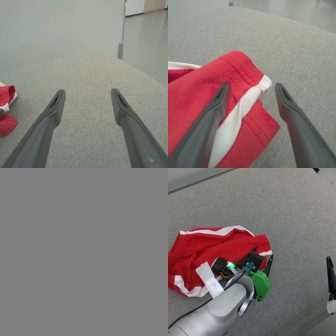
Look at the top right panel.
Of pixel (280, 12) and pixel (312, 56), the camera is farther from pixel (280, 12).
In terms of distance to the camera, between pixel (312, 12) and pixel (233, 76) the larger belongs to pixel (312, 12).
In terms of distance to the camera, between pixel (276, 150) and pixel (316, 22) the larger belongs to pixel (316, 22).
